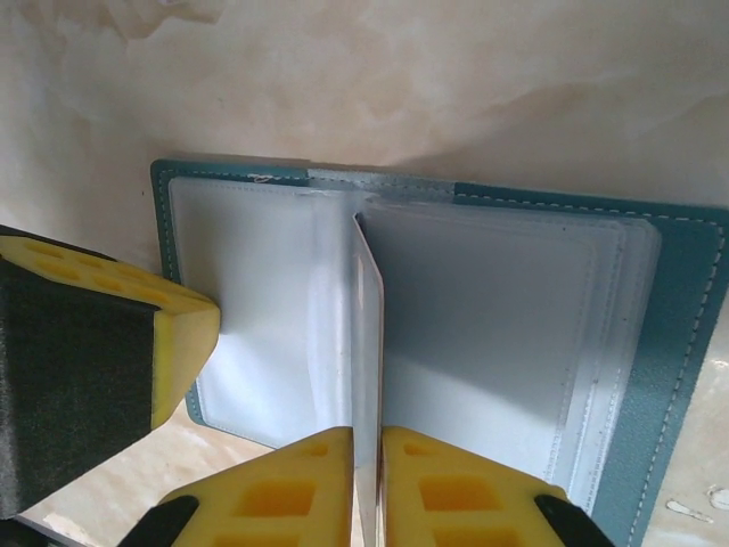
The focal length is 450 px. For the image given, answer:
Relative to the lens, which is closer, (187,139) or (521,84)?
(521,84)

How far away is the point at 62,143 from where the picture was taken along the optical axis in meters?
0.162

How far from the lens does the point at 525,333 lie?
0.387 ft

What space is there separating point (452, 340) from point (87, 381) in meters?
0.092

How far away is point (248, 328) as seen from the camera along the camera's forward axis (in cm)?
15.2

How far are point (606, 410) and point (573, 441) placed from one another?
0.52 inches

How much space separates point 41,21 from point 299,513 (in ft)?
0.570

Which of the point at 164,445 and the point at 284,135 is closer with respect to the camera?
the point at 284,135

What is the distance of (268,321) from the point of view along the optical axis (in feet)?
0.483

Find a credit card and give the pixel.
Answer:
[368,331]

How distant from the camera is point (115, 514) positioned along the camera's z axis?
24.1 centimetres

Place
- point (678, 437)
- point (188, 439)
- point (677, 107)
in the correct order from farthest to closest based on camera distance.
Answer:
1. point (188, 439)
2. point (678, 437)
3. point (677, 107)

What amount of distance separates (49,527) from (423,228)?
318 mm

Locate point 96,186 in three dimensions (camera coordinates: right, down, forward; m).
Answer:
(-0.099, -0.034, 0.163)

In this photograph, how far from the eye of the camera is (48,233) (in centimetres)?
18.3

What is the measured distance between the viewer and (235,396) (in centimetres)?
16.8

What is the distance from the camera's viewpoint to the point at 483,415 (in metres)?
0.131

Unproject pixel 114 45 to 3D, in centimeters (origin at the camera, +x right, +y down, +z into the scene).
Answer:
(-7.9, -7.3, 13.9)
